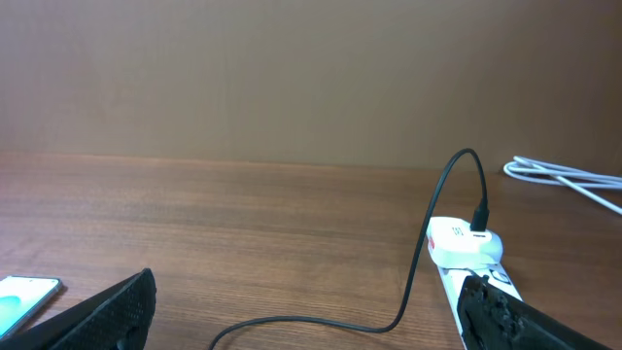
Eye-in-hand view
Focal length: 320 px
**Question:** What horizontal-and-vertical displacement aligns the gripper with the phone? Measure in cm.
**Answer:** left by 29.3 centimetres and down by 17.5 centimetres

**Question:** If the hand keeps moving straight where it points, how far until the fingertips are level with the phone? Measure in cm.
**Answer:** about 17.0 centimetres

